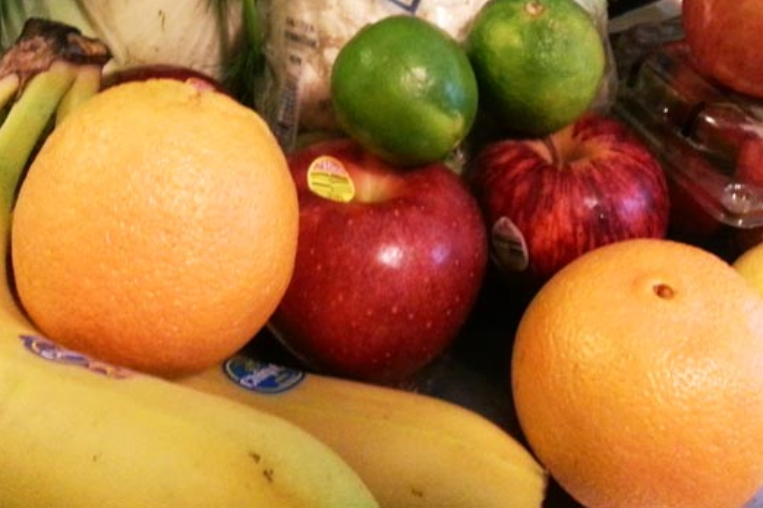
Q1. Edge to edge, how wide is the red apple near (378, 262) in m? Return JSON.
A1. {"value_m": 0.080}

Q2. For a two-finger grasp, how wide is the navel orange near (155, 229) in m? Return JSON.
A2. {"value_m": 0.089}

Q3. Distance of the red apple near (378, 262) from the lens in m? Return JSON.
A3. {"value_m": 0.492}

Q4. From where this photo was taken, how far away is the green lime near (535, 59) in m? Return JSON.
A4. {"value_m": 0.531}

